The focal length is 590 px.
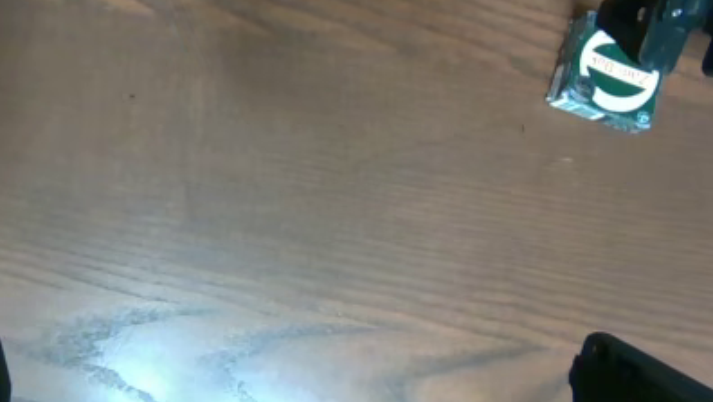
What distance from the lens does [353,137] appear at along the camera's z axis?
15.40 inches

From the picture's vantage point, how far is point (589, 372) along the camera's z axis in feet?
0.321

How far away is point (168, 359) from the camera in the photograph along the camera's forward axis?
1.205 ft

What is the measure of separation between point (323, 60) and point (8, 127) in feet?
0.683

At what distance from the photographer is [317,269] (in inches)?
15.21

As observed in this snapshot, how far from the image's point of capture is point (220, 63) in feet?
1.223

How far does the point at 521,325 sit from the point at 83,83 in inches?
13.01

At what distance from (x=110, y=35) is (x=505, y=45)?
0.267 meters

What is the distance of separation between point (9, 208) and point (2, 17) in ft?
0.404

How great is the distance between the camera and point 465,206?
0.407 meters

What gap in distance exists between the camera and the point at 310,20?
15.15 inches

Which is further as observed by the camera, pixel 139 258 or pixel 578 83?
pixel 578 83

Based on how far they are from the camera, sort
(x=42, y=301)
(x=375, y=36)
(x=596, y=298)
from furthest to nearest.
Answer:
(x=596, y=298)
(x=375, y=36)
(x=42, y=301)

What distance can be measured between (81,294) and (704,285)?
42.3 cm

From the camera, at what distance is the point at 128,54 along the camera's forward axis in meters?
0.360

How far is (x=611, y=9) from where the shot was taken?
1.098 feet

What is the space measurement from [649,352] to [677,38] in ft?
0.779

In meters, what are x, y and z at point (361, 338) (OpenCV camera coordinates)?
(0.001, 0.089, 0.392)

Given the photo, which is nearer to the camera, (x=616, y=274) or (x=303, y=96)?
(x=303, y=96)

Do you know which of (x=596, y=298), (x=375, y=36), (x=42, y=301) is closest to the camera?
(x=42, y=301)

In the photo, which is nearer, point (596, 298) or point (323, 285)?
point (323, 285)

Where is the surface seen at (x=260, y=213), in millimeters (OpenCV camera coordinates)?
(-64, 8, 379)

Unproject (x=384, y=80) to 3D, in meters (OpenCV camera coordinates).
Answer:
(0.018, -0.082, 0.395)
